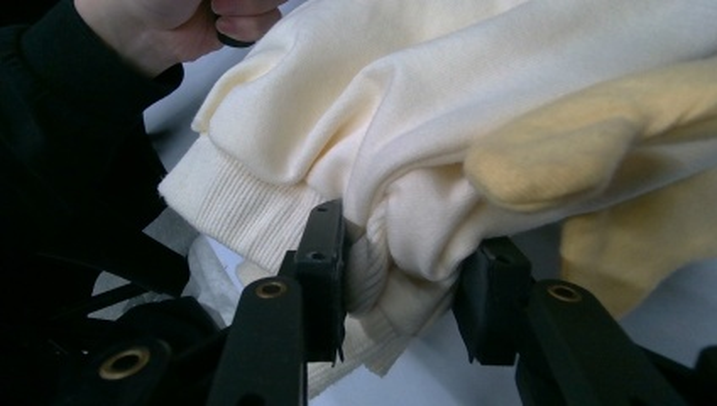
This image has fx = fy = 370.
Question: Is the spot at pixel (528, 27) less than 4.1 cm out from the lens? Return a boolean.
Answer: False

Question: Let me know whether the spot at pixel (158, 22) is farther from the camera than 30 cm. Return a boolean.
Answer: False

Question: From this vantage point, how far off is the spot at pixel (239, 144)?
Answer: 11.3 cm.

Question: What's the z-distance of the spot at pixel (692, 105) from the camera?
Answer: 6.7 cm.

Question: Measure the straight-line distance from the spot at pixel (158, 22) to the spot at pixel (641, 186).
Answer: 24.2 cm.

